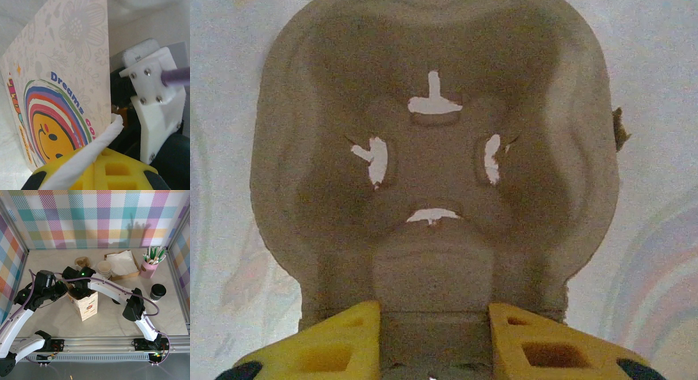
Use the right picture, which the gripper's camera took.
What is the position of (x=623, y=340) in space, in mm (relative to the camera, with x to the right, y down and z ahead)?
(131, 111, 258)

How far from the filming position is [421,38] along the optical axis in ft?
0.374

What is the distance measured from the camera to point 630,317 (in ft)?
0.837

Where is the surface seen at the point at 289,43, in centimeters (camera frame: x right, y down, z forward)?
(-4.4, -4.2, 9.8)

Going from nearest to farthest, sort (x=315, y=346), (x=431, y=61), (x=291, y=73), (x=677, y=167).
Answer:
1. (x=315, y=346)
2. (x=291, y=73)
3. (x=431, y=61)
4. (x=677, y=167)

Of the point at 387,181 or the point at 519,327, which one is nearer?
the point at 519,327

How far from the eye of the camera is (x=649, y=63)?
226 mm

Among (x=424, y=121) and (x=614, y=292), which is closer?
(x=424, y=121)

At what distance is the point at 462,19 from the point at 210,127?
180 mm

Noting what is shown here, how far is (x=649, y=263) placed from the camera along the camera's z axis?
0.819 feet

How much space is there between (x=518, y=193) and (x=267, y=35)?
0.599ft

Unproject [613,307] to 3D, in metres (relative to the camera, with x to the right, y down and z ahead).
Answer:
(0.122, 0.085, 0.253)

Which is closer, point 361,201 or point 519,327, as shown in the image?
point 519,327

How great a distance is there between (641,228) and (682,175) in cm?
4.4

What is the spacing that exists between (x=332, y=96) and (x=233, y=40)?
14.1 centimetres

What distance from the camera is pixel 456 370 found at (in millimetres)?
89

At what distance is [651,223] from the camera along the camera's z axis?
245mm

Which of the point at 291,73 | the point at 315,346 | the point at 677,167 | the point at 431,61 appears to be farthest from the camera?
the point at 677,167

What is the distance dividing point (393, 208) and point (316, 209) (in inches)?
1.21

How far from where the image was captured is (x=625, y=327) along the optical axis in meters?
0.256

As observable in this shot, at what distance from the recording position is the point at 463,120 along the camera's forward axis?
0.131 metres

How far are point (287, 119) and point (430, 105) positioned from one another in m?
0.054

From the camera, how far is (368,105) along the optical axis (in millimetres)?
128
